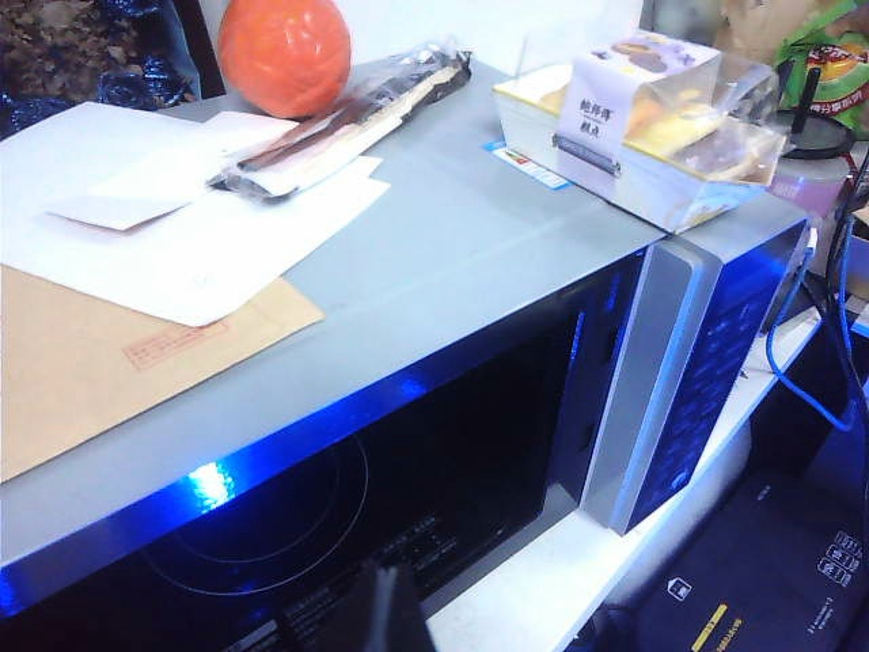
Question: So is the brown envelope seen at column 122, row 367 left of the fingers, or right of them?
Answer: left

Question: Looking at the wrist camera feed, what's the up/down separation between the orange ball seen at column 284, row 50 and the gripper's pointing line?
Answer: up 0.048 m

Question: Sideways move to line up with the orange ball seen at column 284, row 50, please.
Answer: left 0.081 m

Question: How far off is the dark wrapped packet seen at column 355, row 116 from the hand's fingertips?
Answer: 0.314 m

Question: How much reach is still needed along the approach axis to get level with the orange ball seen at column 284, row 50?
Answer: 0.298 m

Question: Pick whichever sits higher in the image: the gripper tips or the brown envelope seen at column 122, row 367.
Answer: the brown envelope seen at column 122, row 367

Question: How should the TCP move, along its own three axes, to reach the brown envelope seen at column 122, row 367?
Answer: left 0.105 m, down 0.038 m, forward 0.118 m

